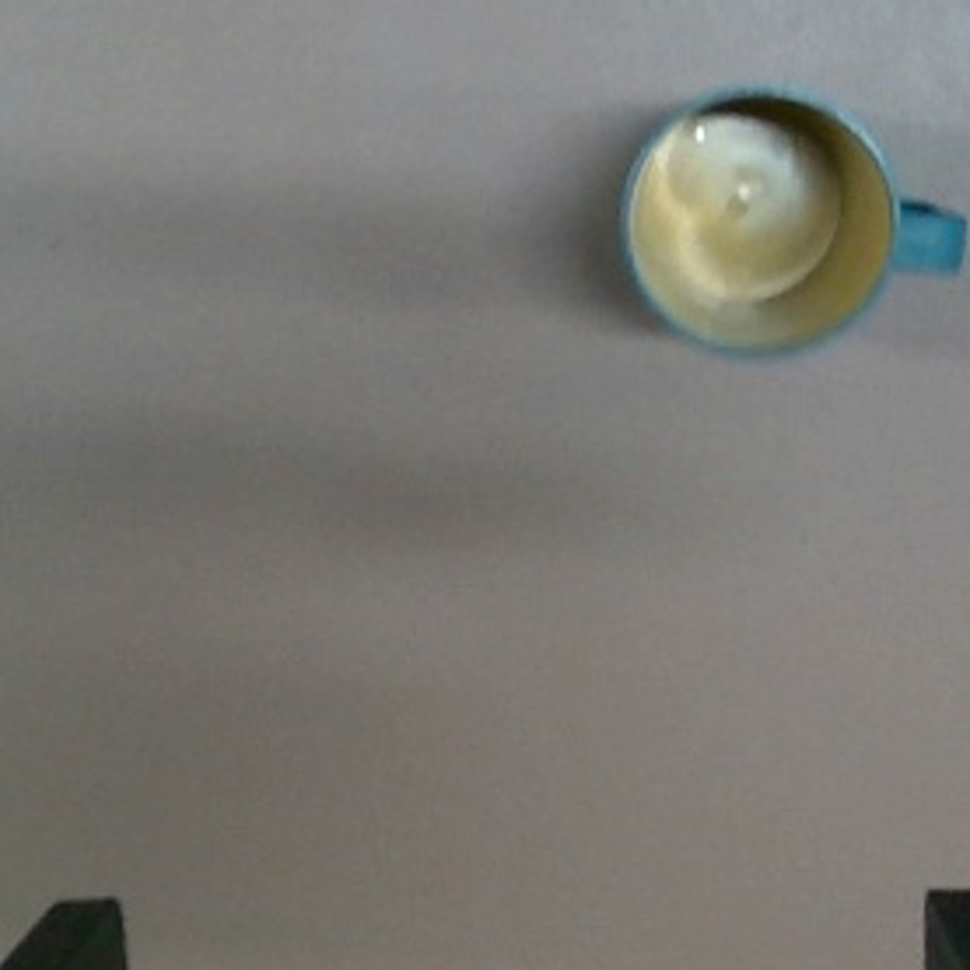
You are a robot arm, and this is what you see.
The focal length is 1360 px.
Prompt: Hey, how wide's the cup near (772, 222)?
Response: 97mm.

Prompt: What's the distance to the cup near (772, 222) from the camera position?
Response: 496mm.

